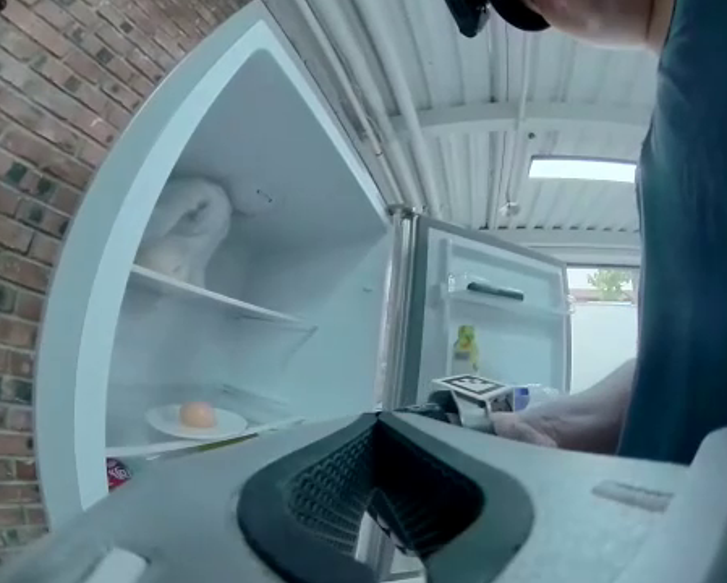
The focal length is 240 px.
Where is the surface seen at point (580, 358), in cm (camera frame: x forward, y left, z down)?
(229.0, -264.8, 82.9)

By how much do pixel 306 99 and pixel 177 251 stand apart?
305mm

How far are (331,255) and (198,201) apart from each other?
30.4cm

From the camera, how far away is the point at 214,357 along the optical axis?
0.580 metres

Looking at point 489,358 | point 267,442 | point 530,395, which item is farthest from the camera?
point 489,358

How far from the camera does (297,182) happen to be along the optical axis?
388 millimetres

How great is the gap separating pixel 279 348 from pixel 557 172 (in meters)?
2.028

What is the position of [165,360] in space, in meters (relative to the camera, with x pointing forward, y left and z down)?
(0.464, 0.446, 0.152)

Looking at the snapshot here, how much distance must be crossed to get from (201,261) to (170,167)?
0.321m

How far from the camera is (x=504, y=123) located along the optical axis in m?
1.334

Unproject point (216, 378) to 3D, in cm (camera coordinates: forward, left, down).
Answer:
(57.9, 39.1, 22.6)

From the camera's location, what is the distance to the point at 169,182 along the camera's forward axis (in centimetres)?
33.5

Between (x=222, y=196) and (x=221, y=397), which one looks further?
(x=221, y=397)

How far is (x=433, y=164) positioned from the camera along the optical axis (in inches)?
83.33

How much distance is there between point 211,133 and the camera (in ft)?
0.908

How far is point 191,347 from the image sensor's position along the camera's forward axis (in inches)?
20.71

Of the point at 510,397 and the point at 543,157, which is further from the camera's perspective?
the point at 543,157

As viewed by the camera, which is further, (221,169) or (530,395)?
(530,395)

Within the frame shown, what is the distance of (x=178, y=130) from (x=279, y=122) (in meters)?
0.181

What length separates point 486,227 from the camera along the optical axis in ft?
9.742

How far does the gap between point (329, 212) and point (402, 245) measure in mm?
168

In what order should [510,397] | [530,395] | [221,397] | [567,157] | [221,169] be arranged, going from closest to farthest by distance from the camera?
[510,397]
[221,169]
[530,395]
[221,397]
[567,157]

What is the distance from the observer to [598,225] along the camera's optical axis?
226.6 cm
